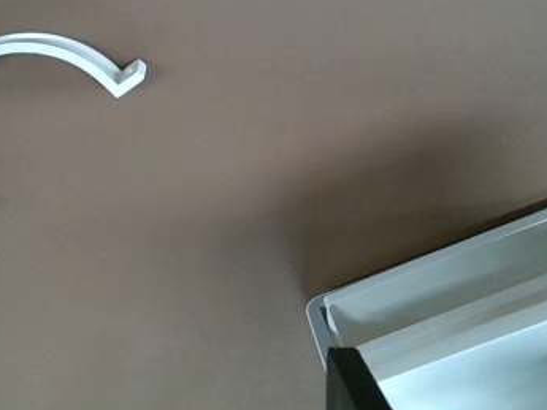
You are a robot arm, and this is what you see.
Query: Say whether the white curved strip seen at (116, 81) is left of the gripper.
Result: yes
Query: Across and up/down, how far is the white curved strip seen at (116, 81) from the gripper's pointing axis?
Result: left 40 mm, up 72 mm
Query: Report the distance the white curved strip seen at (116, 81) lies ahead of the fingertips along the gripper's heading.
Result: 273 mm
